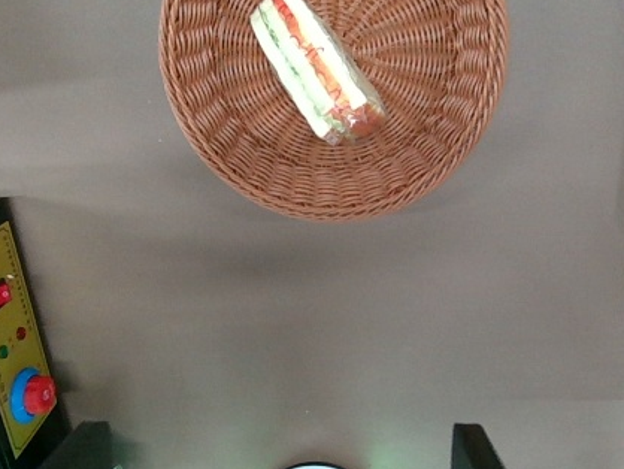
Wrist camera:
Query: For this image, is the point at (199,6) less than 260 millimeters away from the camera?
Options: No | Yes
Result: No
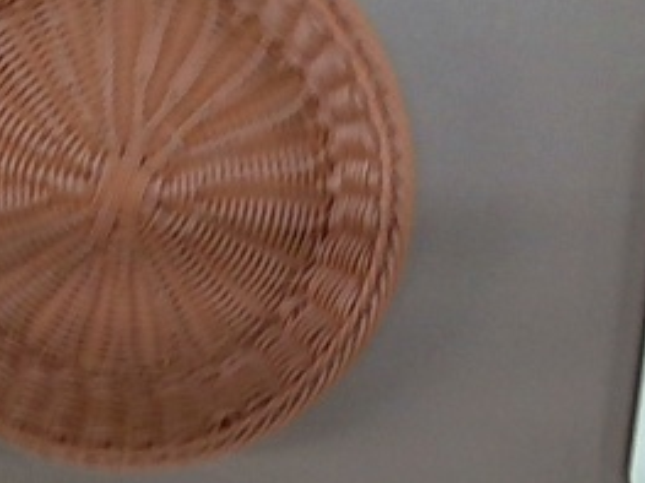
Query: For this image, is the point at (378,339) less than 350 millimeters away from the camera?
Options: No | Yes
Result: No
